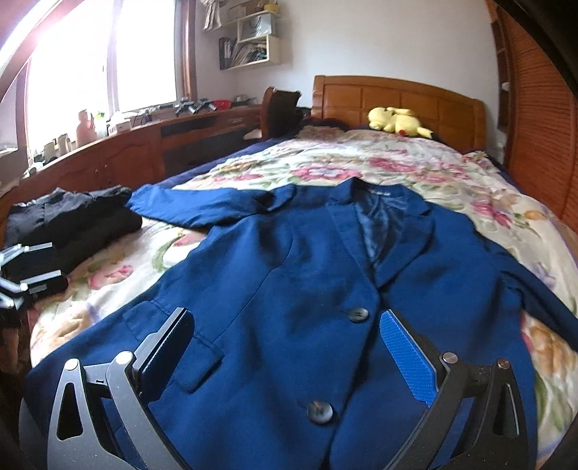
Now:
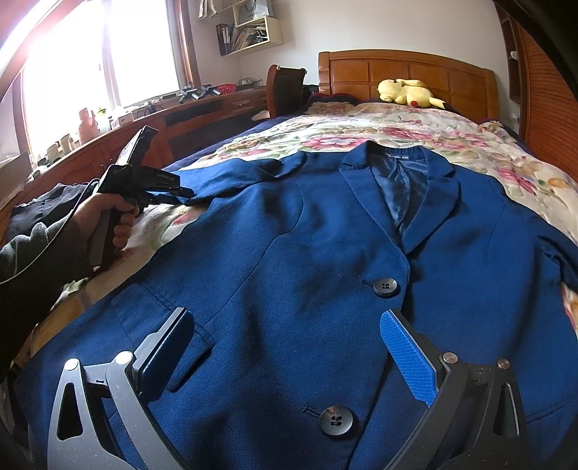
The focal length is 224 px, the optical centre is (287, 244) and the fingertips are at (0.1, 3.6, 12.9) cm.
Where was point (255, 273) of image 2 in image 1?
[254, 299]
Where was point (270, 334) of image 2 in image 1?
[267, 349]
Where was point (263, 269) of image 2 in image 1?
[261, 297]
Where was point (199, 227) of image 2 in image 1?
[202, 254]
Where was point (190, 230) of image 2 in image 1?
[194, 256]
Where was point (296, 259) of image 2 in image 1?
[288, 290]
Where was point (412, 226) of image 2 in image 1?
[386, 262]
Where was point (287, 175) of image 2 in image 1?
[278, 208]
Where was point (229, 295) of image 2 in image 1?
[233, 316]
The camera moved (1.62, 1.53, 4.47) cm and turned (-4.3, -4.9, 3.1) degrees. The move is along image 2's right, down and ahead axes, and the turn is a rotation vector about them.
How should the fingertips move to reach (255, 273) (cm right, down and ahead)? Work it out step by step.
In image 1: (254, 299)
Lens distortion: small
With the camera's turn undone = (254, 299) rotated by (4.3, 4.9, -3.1) degrees = (276, 282)
Parallax in x = 276 - 255 = 21 px
Pixels from centre = 276 - 287 = -11 px
Depth = (focal length * move right - pixels from centre * move ahead) / parallax = (224 * 1.62 - (-11) * 4.47) / 21 = (362.88 - (-49.17)) / 21 = 412.05 / 21 = 19.6 cm
Right of the camera = (x - centre x) * depth / focal length = (255 - 287) * 19.6 / 224 = -2.8 cm
Down from the camera = (y - centre y) * depth / focal length = (273 - 244) * 19.6 / 224 = 2.5 cm
From the fingertips = (right, down, depth) - fingertips = (-2.8, 2.5, 19.6) - (0.1, 3.6, 12.9) = (-2.9, -1.1, 6.7) cm
Between the fingers? no
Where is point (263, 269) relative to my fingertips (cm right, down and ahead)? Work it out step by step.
In image 1: (261, 297)
Lens distortion: small
With the camera's turn undone = (261, 297) rotated by (4.3, 4.9, -3.1) degrees = (283, 280)
Parallax in x = 283 - 263 = 20 px
Pixels from centre = 283 - 287 = -4 px
Depth = (focal length * move right - pixels from centre * move ahead) / parallax = (224 * 1.62 - (-4) * 4.47) / 20 = (362.88 - (-17.88)) / 20 = 380.76 / 20 = 19.0 cm
Right of the camera = (x - centre x) * depth / focal length = (263 - 287) * 19.0 / 224 = -2.0 cm
Down from the camera = (y - centre y) * depth / focal length = (269 - 244) * 19.0 / 224 = 2.1 cm
From the fingertips = (right, down, depth) - fingertips = (-2.0, 2.1, 19.0) - (0.1, 3.6, 12.9) = (-2.1, -1.5, 6.1) cm
Between the fingers? no
